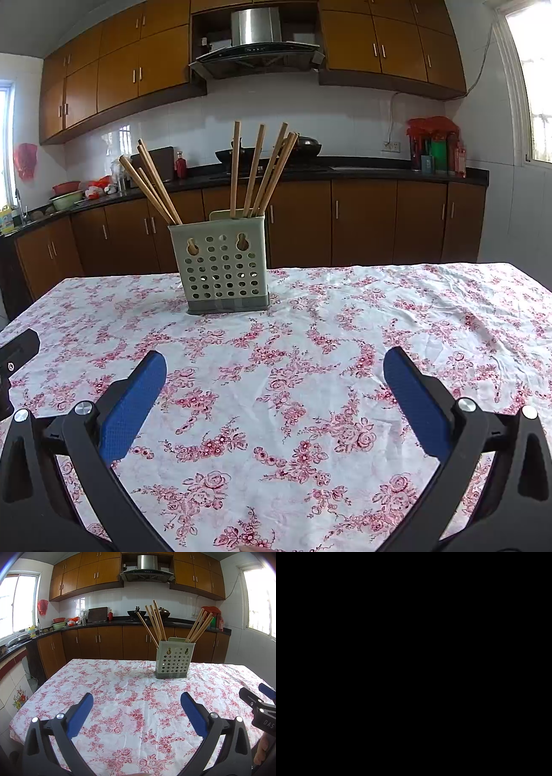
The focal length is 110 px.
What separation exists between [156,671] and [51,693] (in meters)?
0.41

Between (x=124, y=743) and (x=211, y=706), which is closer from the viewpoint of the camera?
(x=124, y=743)

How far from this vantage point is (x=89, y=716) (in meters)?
0.22

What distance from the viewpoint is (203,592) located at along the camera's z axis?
1.36 metres

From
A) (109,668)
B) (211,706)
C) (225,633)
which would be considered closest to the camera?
(211,706)

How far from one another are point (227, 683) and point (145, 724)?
16.16 inches

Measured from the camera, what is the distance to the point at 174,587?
1477 millimetres

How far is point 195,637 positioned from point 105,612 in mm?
1931

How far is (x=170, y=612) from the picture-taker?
1814mm

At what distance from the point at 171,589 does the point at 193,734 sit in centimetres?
223.1

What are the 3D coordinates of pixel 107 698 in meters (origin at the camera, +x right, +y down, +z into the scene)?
(-0.086, 0.097, 0.287)

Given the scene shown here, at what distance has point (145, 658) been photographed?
163.6cm

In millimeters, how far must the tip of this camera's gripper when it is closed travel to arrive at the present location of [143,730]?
127

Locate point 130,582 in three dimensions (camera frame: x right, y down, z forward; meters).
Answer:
(-0.131, -1.586, 1.600)

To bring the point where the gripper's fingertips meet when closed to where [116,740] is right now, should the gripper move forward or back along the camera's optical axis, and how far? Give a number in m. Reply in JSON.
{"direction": "forward", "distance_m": 0.040}

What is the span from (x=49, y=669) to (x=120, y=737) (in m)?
1.74

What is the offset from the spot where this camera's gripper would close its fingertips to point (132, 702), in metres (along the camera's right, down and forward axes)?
(-0.014, 0.070, 0.145)

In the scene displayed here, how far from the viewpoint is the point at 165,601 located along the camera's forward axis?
1730 mm

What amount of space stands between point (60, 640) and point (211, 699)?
208.5 cm

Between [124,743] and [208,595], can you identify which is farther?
[208,595]

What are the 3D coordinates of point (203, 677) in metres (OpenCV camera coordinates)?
(0.288, 0.055, 0.395)

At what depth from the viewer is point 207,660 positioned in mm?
1581

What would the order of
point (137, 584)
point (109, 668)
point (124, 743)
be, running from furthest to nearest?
point (137, 584)
point (109, 668)
point (124, 743)

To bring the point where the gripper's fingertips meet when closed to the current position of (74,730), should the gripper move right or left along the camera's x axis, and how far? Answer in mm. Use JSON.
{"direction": "left", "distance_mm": 51}

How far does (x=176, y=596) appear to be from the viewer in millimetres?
1670

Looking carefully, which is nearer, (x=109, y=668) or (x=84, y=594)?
(x=109, y=668)

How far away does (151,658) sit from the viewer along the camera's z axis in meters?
1.64
